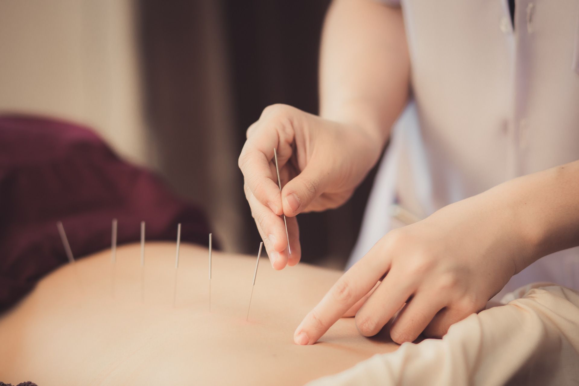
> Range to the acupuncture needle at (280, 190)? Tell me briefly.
Roughly 36 cm.
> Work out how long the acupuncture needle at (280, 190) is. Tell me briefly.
Maybe 6 cm.
